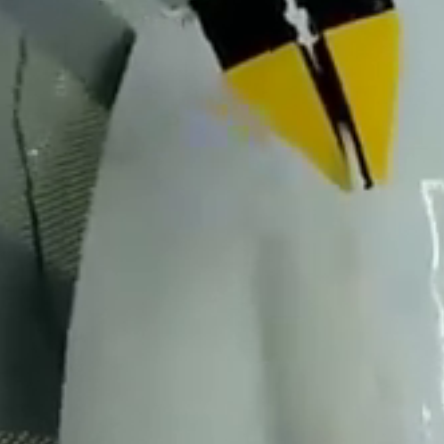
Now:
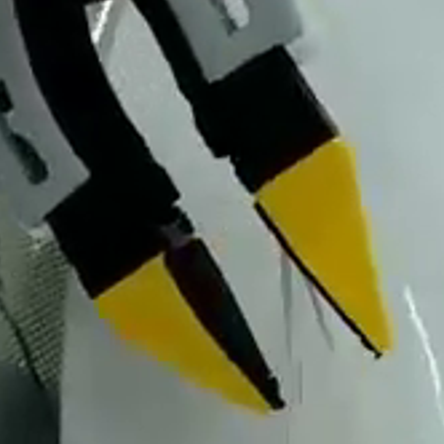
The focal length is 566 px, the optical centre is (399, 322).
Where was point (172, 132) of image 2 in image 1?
hidden
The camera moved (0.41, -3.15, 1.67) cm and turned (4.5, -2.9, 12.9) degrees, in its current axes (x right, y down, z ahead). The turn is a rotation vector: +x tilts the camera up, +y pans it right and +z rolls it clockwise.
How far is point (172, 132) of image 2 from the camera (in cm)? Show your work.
In image 1: hidden, so can't triangulate
Estimated depth ≈ 26.6 cm
